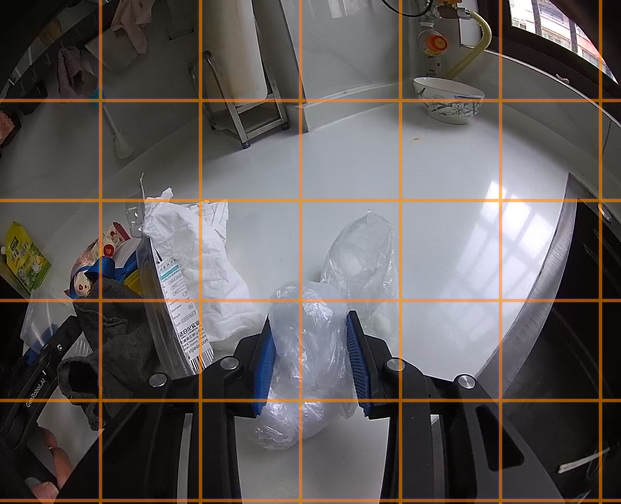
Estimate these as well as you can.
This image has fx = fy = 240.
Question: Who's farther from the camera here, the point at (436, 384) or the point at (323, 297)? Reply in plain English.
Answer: Probably the point at (323, 297).

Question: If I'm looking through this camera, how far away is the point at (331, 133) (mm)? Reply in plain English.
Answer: It's roughly 291 mm from the lens.

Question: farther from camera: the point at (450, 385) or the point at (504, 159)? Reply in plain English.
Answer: It's the point at (504, 159).

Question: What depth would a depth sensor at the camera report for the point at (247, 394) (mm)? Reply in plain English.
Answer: Maybe 66 mm.

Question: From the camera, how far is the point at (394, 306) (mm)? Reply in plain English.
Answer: 133 mm, roughly.

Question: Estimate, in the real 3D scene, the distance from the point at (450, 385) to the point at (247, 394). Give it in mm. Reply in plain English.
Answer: Close to 68 mm.

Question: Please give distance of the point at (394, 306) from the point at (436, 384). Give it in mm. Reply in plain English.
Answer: ~67 mm

